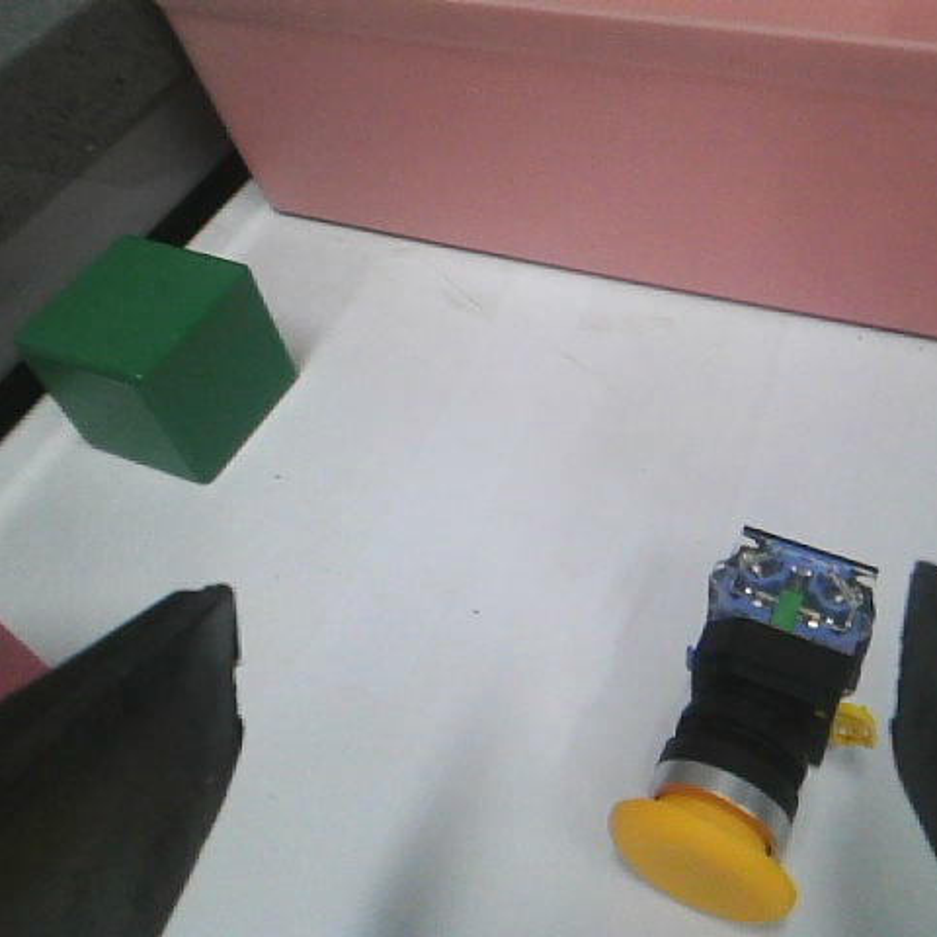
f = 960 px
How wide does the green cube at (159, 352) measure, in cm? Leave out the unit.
7.3
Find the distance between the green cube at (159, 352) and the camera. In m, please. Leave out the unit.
0.259
